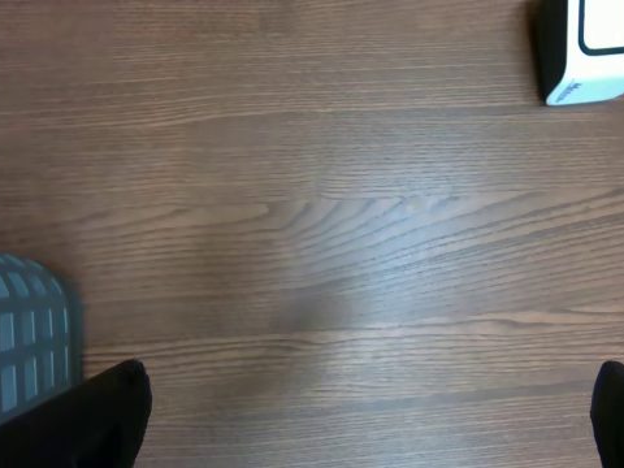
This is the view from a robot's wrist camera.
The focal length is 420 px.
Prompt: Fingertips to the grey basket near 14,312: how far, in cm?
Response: around 30 centimetres

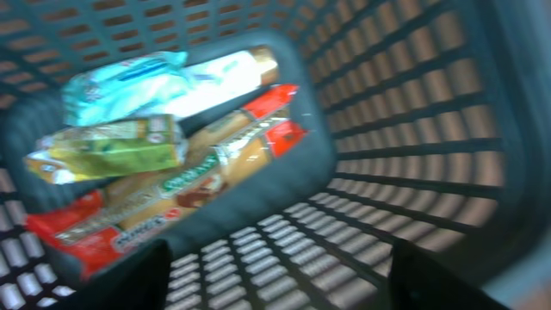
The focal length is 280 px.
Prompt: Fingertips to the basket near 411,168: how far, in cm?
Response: around 22 centimetres

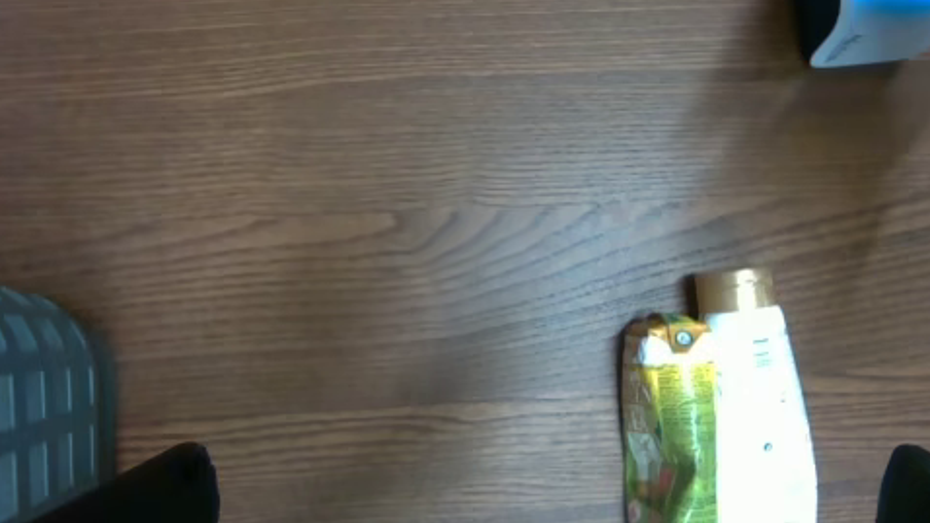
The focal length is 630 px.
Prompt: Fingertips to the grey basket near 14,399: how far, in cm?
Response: around 30 centimetres

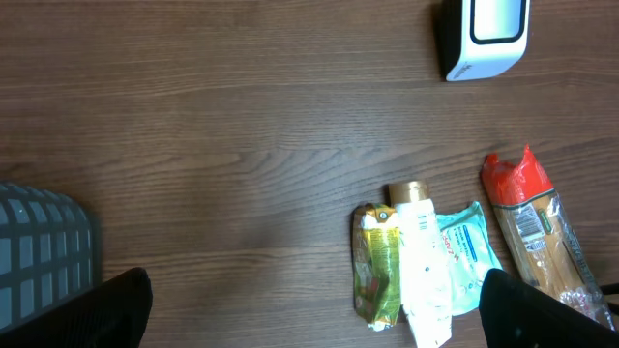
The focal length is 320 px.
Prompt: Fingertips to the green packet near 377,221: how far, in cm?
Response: around 28 centimetres

